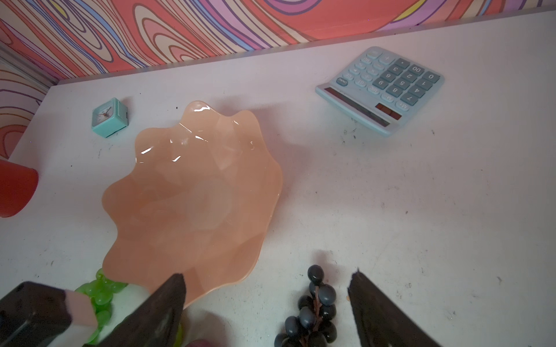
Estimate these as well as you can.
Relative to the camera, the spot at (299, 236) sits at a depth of 255mm.
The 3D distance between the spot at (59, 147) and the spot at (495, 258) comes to 774mm.
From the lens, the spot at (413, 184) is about 243mm away.
